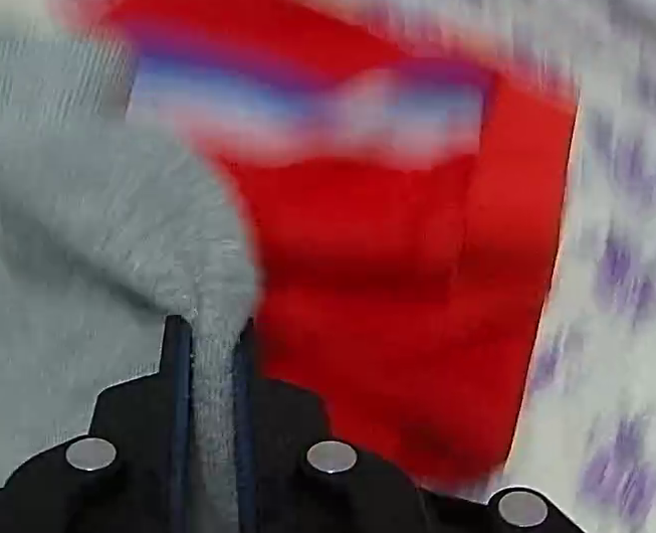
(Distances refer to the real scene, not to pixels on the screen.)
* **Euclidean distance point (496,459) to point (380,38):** 16 centimetres
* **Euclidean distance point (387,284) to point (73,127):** 10 centimetres
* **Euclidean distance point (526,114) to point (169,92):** 13 centimetres
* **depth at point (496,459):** 18 centimetres
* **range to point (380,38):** 23 centimetres
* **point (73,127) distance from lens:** 14 centimetres
